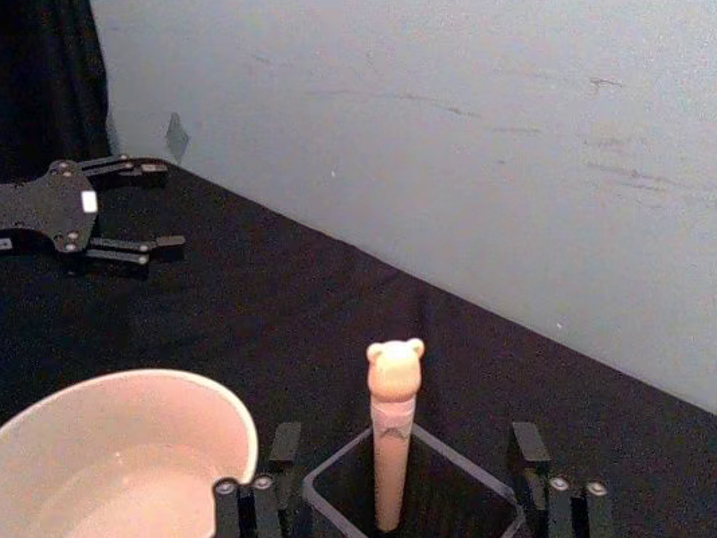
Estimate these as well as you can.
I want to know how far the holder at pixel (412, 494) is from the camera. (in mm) About 210 millimetres.
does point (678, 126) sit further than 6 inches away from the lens Yes.
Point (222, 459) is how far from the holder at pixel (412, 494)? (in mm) About 129 millimetres.
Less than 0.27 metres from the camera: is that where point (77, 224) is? No.
